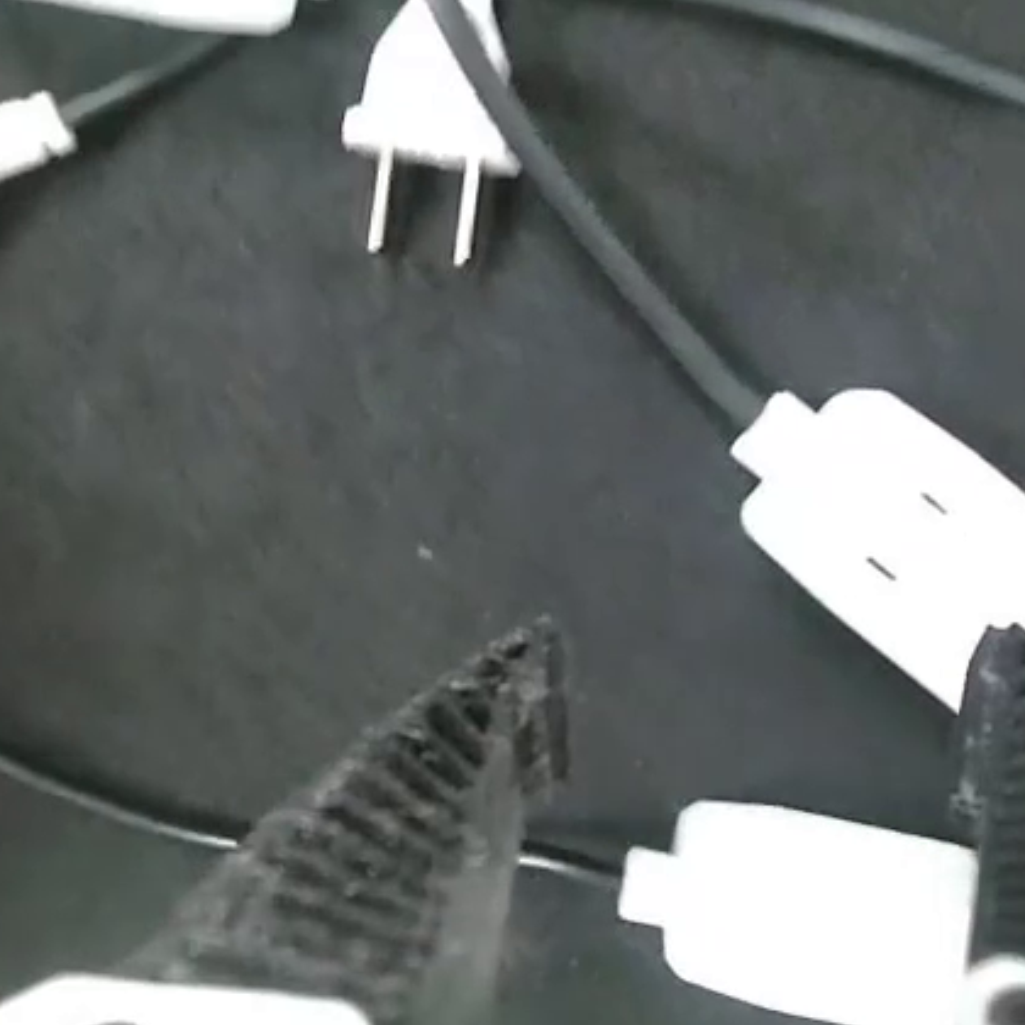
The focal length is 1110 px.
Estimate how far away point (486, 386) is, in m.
0.169
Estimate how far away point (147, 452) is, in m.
0.169
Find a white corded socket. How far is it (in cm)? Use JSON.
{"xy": [879, 511], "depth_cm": 15.7}
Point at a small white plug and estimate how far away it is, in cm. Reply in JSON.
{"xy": [418, 113], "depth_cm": 15.3}
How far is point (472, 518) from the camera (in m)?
0.172
